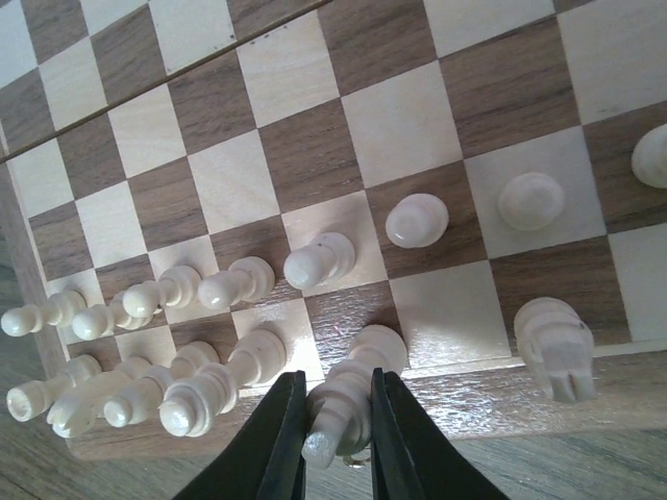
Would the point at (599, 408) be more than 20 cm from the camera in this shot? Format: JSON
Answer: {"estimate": false}
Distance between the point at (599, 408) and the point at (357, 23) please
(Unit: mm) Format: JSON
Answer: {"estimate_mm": 132}
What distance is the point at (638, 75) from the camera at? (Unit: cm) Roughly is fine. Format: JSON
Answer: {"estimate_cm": 10}
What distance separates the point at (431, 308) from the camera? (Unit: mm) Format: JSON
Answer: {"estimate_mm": 126}
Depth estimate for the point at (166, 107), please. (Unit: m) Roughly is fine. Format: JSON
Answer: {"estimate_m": 0.15}
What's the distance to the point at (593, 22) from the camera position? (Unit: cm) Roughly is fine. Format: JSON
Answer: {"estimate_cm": 10}
